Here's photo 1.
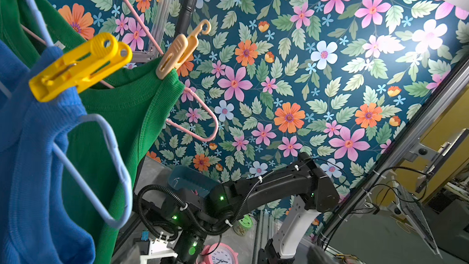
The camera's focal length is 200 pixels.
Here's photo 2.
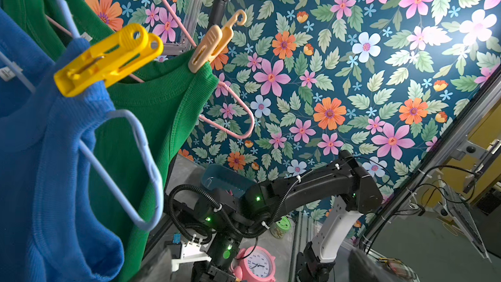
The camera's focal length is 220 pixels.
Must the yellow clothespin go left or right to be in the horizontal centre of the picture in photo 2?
Right

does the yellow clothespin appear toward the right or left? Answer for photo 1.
Left

